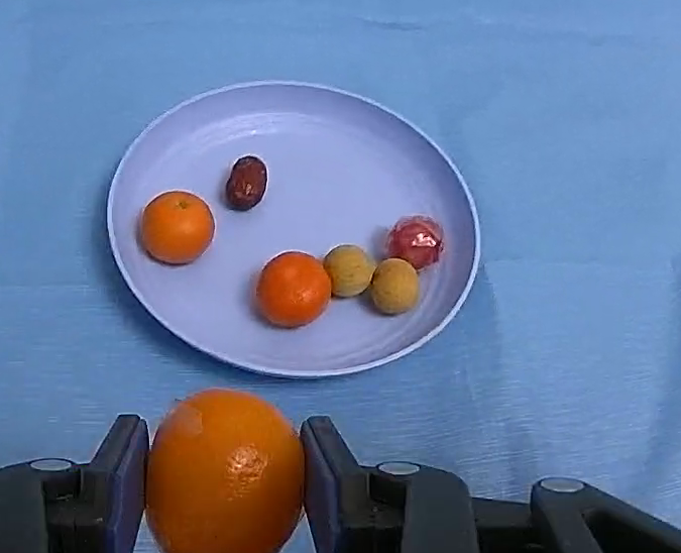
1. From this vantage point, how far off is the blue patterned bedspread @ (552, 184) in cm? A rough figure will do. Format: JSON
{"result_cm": 48}
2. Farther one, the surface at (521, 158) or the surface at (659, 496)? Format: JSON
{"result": "surface at (521, 158)"}
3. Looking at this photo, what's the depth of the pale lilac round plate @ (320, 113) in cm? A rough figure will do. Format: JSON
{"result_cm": 46}
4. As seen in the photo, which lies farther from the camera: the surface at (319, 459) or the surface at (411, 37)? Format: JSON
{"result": "surface at (411, 37)"}
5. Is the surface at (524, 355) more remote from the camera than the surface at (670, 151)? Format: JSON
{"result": false}
